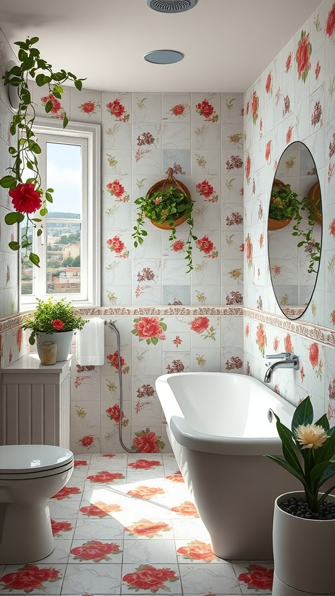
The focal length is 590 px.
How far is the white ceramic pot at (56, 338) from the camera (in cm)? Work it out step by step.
Edge pixels: (36, 344), (71, 344)
Real span ≈ 21.0 cm
Apparent span = 71 - 36 = 35 px
Depth = focal length · real span / apparent span = 590 · 21.0 / 35 = 354.0 cm
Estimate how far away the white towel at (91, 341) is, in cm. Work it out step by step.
Edge pixels: (91, 318), (90, 365)
Real span ≈ 33.3 cm
Apparent span = √((91 - 90)² + (365 - 318)²) = 47 px
Depth = focal length · real span / apparent span = 590 · 33.3 / 47 = 418.0 cm
